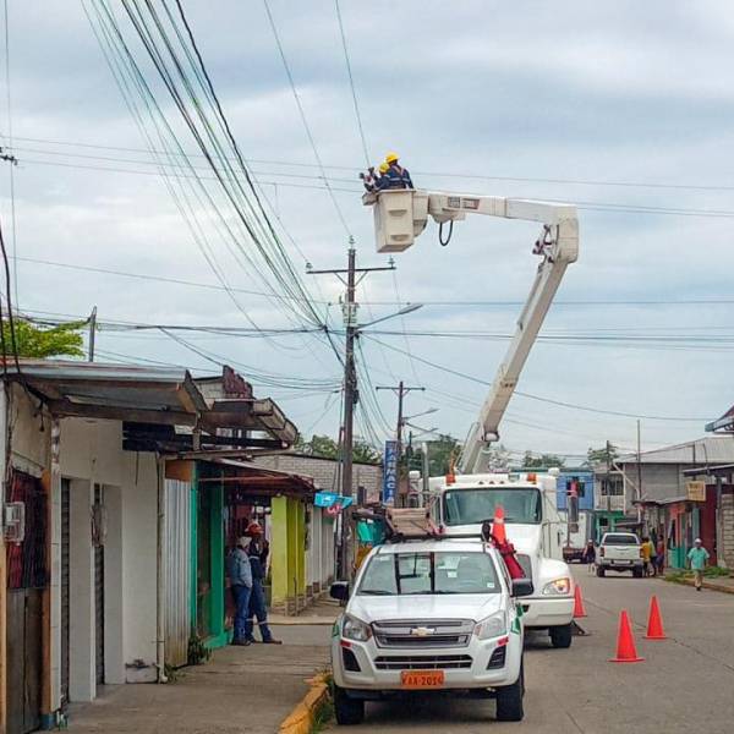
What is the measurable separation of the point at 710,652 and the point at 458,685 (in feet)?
29.1

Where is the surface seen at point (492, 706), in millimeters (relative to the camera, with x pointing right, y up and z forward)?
(1325, -3588, 14562)

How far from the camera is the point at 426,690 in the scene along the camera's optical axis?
1328 centimetres

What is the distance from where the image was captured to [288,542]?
108 feet

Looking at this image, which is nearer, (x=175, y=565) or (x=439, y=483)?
(x=175, y=565)

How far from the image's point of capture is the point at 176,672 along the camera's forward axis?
55.7ft

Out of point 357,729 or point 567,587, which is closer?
point 357,729

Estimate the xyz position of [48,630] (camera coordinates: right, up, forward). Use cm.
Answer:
(-274, -226, 1183)

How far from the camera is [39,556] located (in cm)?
1179

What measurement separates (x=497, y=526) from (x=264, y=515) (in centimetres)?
2410

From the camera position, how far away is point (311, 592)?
39188 millimetres

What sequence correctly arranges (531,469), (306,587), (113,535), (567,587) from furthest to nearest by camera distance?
(306,587) → (531,469) → (567,587) → (113,535)

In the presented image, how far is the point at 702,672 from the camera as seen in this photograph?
1786 centimetres

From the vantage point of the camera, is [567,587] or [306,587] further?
[306,587]

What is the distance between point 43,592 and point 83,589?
228cm

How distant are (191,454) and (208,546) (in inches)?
218

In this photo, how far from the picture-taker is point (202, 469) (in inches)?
794

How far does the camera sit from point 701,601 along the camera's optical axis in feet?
125

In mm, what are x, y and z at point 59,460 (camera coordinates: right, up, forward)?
(-2810, -855, 12586)

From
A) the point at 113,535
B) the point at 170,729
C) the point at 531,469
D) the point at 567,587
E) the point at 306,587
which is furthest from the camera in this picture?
the point at 306,587

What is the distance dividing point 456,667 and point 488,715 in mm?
1106

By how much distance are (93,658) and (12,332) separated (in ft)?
18.1

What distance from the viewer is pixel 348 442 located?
38.1 meters
